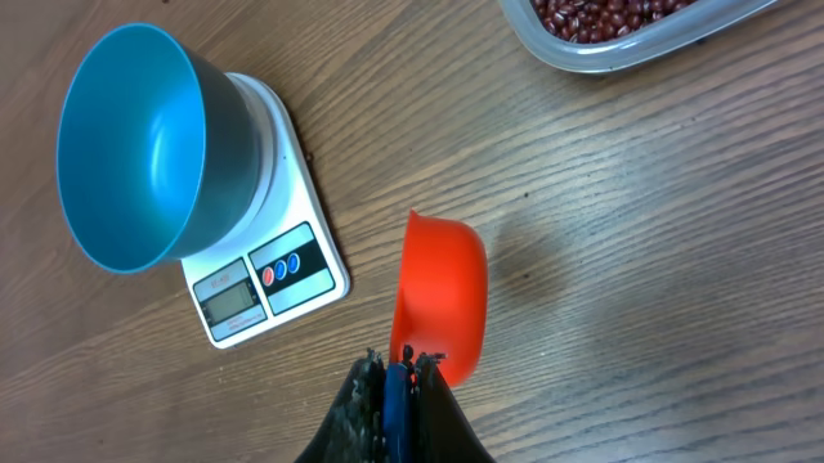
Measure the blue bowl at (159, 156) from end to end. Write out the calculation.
Physical size ≈ 16.1 cm
Edges: (116, 29), (185, 257)
Size in pixels = √((185 − 116)² + (257 − 29)²) = 238 px
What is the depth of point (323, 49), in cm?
33.5
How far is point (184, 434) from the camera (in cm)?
40.0
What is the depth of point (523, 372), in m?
0.263
